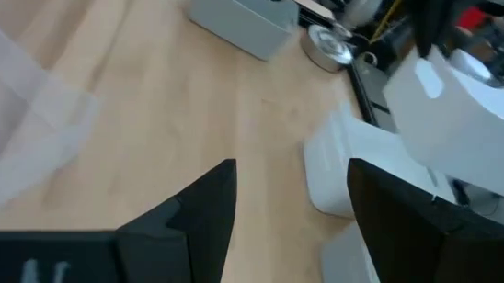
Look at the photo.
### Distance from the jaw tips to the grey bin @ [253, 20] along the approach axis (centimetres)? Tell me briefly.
The approach depth from the fingertips to the grey bin @ [253, 20] is about 43 cm.

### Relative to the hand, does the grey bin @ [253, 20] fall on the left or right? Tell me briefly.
The grey bin @ [253, 20] lies to the gripper's left.

